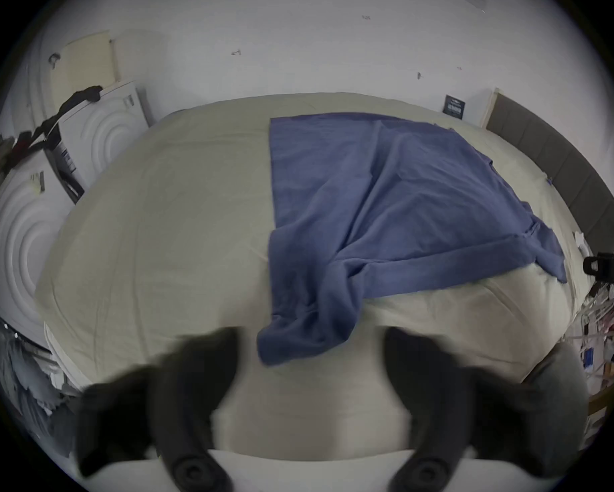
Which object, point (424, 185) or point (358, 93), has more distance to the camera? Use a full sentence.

In terms of distance to the camera, between point (424, 185) and point (358, 93) the larger belongs to point (358, 93).

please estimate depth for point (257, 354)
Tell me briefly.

Point (257, 354) is at a depth of 13.8 cm.

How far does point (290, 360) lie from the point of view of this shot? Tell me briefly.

The camera sees point (290, 360) at a depth of 13.4 cm.

